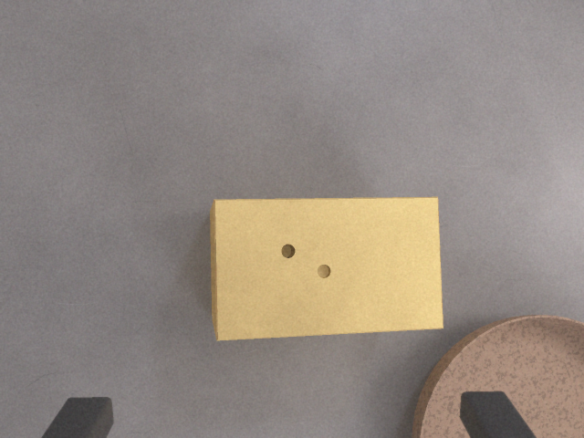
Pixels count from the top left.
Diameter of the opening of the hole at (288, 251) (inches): 0.2 in
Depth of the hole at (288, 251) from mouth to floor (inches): 0.4 in
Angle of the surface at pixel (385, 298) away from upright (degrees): 90 deg
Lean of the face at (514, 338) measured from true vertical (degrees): 90 deg
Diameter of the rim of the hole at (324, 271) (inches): 0.2 in
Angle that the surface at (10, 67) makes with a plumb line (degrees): 90 deg
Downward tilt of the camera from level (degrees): 80 deg
